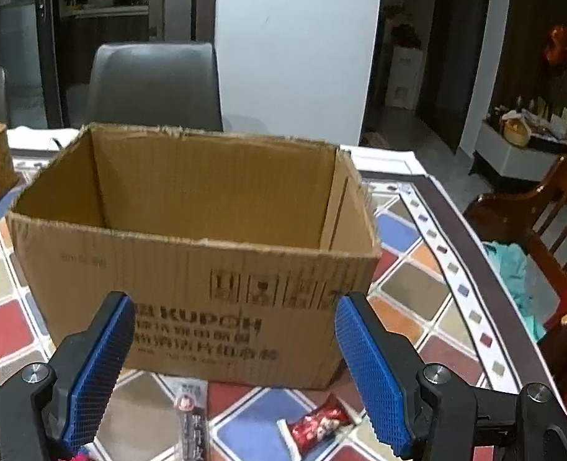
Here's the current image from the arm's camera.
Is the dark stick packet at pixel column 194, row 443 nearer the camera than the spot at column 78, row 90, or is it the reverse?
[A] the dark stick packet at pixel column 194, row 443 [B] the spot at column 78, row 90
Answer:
A
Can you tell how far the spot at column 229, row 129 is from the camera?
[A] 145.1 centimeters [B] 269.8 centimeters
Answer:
A
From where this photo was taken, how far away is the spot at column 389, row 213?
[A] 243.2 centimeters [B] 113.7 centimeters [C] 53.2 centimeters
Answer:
C
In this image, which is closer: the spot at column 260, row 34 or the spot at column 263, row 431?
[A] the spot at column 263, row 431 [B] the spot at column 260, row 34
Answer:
A
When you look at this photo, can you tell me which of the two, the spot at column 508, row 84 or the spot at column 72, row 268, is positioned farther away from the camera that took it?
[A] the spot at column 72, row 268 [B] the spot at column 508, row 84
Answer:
B
